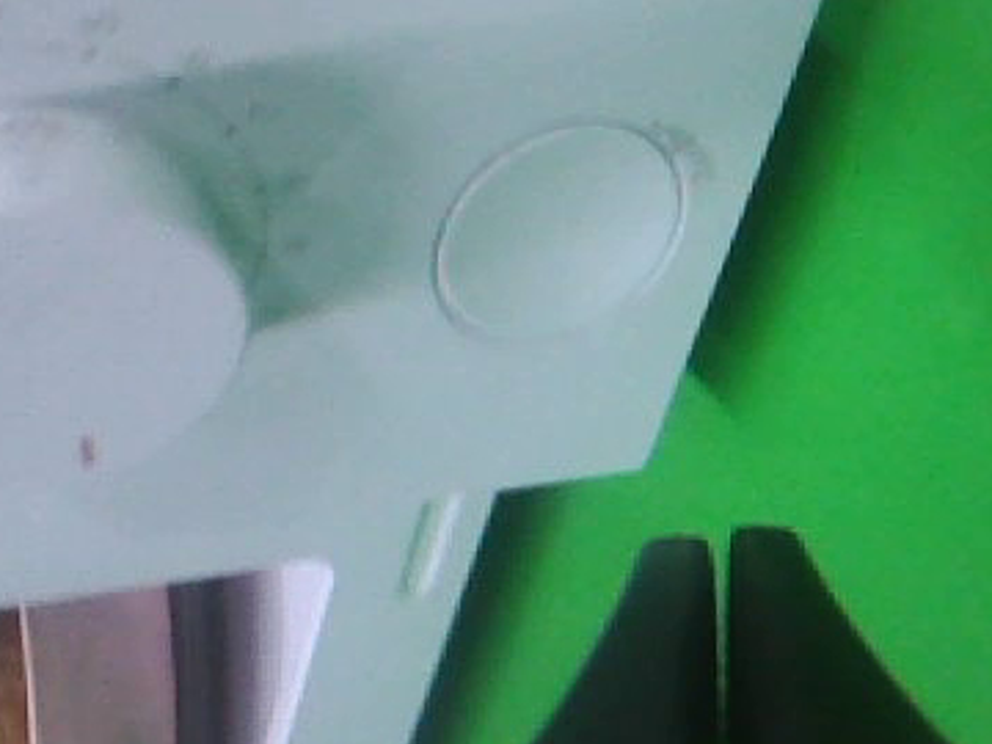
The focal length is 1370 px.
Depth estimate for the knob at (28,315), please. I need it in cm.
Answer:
I'd estimate 12 cm.
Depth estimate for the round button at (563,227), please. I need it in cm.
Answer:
I'd estimate 17 cm.
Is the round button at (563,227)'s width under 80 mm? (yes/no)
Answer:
Yes
